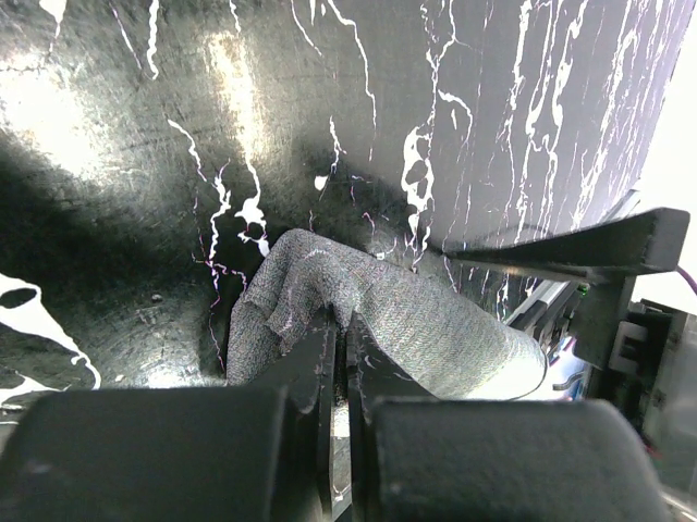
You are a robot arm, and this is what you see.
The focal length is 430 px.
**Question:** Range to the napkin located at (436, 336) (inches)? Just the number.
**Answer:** 7.3

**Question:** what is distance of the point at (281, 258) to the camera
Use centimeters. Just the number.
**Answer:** 14.9

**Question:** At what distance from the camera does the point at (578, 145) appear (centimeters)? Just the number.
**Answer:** 36.6

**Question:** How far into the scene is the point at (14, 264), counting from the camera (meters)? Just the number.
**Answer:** 0.096

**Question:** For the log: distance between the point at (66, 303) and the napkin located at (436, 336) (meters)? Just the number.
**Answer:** 0.137

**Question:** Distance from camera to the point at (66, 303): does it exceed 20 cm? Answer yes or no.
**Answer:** no

